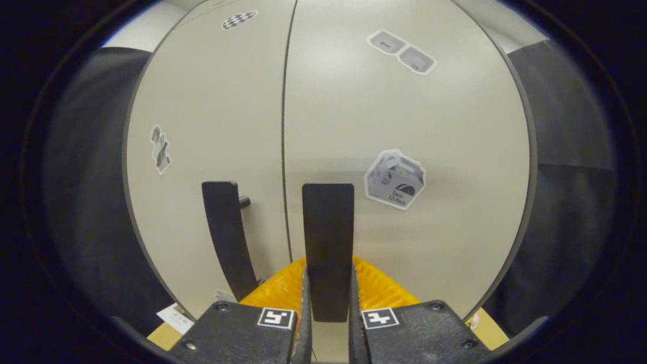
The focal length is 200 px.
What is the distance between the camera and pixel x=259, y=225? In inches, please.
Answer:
6.2 inches
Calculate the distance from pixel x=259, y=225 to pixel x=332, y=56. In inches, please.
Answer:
7.0 inches
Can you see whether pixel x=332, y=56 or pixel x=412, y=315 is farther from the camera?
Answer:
pixel x=332, y=56
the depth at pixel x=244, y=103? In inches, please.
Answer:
5.6 inches
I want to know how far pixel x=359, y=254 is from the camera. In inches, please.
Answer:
5.9 inches
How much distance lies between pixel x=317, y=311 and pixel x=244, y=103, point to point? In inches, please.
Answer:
8.2 inches
